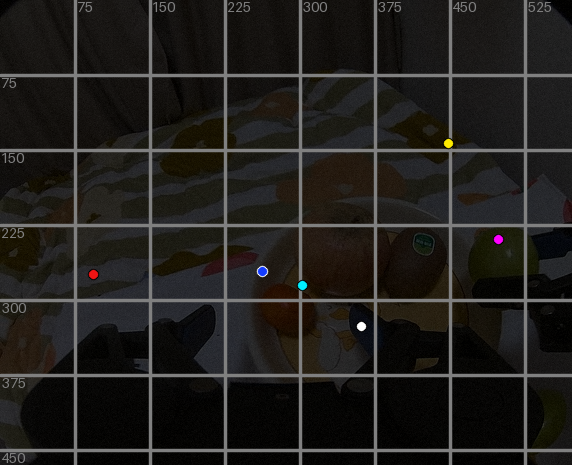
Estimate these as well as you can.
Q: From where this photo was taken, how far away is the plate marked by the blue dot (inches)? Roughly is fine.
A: 8in.
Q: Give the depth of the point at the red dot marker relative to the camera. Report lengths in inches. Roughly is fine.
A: 21in.
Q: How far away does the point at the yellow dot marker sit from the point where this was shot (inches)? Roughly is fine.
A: 23in.
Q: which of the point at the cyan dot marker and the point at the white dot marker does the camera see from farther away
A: The point at the cyan dot marker.
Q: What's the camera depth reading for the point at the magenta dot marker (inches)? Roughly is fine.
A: 5in.
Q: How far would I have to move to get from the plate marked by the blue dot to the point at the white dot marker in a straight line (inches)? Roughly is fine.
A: 4in.
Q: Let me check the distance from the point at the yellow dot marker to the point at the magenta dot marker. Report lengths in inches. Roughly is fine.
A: 24in.
